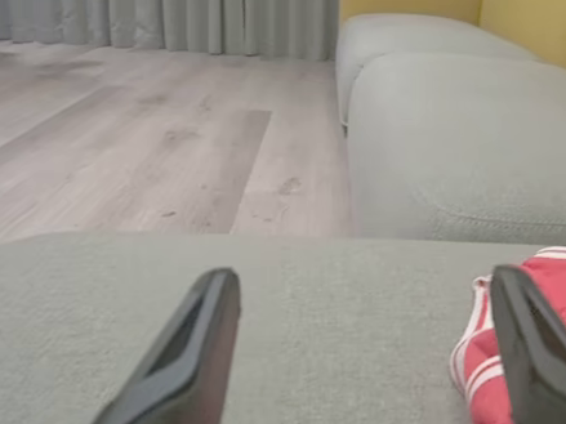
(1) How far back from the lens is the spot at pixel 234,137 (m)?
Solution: around 2.072 meters
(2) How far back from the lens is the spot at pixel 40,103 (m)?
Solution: around 2.401 meters
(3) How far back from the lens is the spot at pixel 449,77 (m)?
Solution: around 1.205 meters
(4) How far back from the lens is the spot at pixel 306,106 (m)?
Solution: around 2.490 meters
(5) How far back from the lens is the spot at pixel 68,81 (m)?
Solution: around 2.769 meters
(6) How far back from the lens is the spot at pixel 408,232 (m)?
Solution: around 0.677 meters
